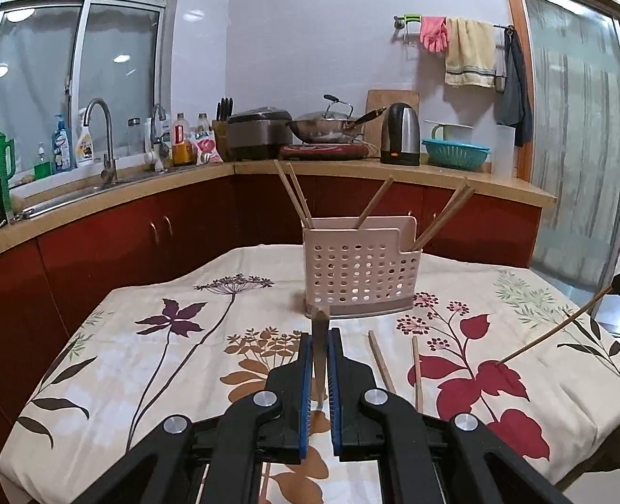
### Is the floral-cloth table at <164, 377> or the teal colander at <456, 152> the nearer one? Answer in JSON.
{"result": "floral-cloth table"}

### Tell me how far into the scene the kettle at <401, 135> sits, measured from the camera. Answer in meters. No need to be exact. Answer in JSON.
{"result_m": 0.91}

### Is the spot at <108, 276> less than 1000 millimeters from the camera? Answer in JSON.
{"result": true}

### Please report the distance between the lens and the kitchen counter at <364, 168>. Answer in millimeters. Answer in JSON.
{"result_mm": 858}

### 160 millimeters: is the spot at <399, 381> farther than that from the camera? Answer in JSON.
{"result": true}

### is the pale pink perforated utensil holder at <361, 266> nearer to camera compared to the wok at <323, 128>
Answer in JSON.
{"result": true}

